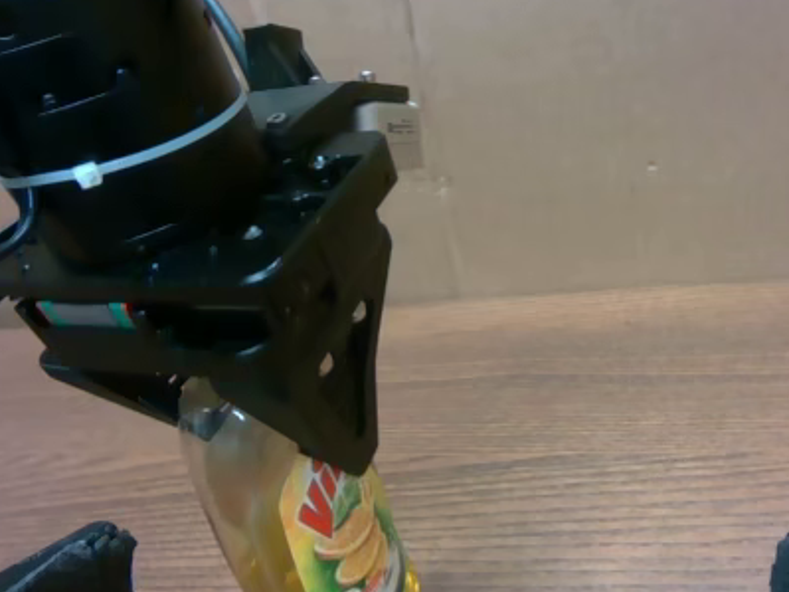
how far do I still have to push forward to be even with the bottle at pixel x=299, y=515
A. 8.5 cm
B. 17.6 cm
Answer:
A
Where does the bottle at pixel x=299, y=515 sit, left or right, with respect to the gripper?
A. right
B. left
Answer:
B
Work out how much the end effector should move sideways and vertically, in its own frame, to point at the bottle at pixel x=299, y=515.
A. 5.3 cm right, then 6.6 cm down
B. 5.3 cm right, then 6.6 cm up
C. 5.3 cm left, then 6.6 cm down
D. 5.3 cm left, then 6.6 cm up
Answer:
C
